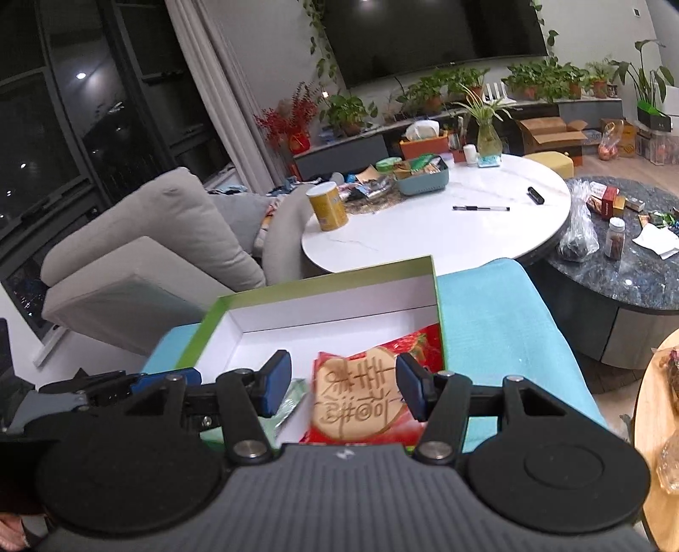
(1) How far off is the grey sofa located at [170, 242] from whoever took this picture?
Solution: 19.4 inches
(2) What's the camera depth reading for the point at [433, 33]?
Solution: 62.8 inches
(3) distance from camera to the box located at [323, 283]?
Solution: 13.7 inches
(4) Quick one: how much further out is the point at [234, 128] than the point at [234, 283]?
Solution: 51.7 inches
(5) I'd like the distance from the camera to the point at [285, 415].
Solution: 10.2 inches
